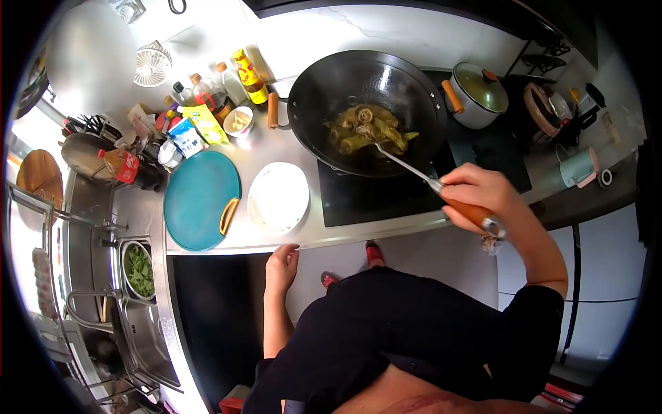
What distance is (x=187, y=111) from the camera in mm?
547

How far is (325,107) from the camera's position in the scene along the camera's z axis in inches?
21.90

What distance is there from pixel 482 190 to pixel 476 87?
0.477m

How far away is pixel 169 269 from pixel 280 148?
634mm

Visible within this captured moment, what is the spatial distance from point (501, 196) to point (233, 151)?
0.762m

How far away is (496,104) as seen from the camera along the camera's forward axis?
18.78 inches

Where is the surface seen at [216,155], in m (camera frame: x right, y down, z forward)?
(-0.413, -0.140, 0.692)

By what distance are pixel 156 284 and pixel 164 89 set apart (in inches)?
29.03

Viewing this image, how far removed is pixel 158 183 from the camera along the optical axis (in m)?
0.687

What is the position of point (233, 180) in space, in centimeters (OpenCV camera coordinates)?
(-31.5, -4.5, 64.4)

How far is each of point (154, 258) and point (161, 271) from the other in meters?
0.065

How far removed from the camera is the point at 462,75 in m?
0.457

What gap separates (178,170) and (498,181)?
36.75 inches

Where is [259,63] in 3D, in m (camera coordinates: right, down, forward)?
(-0.230, -0.432, 0.579)

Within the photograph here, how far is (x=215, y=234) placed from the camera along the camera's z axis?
60.3 cm

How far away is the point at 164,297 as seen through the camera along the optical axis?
1.765 ft

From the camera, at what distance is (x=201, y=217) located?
2.011ft

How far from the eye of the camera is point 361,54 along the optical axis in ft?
1.757
